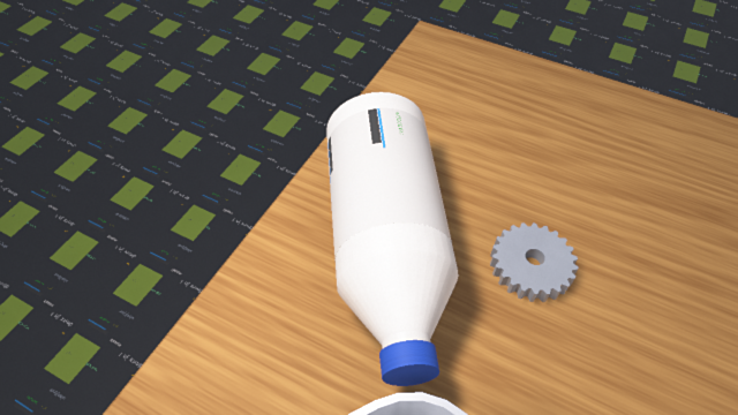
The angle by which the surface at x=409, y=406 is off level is 90°.
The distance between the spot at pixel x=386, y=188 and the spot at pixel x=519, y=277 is 4.2 in.
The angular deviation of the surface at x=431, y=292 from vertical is 41°.
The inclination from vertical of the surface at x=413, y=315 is 56°.
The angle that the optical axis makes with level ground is 53°.
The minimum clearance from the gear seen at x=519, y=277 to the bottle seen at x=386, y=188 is 1.4 in.
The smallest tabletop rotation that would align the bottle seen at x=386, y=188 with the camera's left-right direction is 85°.
